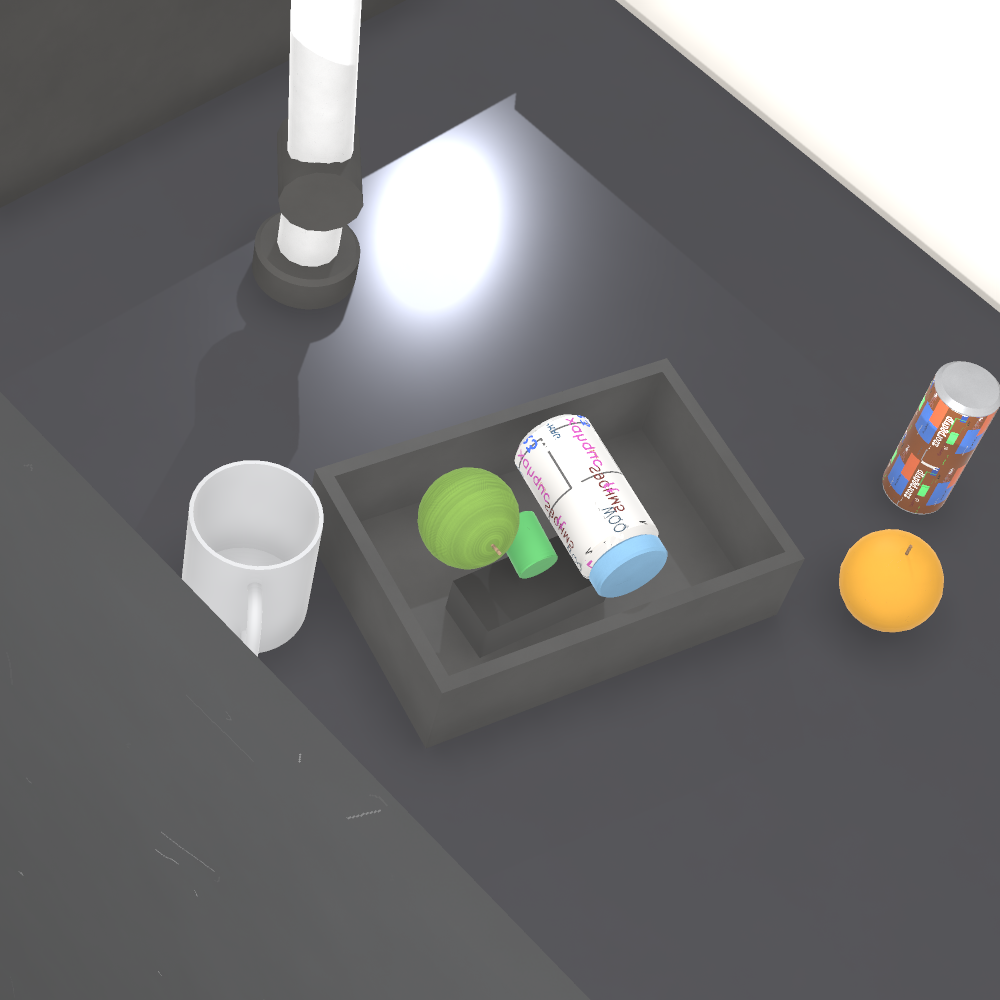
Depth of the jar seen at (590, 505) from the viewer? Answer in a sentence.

The jar seen at (590, 505) is at a depth of 156 cm.

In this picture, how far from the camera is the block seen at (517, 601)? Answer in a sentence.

In camera coordinates, the block seen at (517, 601) has a depth of 157 cm.

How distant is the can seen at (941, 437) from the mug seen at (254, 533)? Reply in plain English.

Straight-line distance, the mug seen at (254, 533) to the can seen at (941, 437): 52 cm.

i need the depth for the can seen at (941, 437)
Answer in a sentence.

The camera is separated from the can seen at (941, 437) by 165 cm.

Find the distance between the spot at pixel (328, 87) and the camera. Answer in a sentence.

From the lens, the spot at pixel (328, 87) is about 157 cm away.

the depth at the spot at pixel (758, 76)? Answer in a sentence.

The camera sees the spot at pixel (758, 76) at a depth of 198 cm.

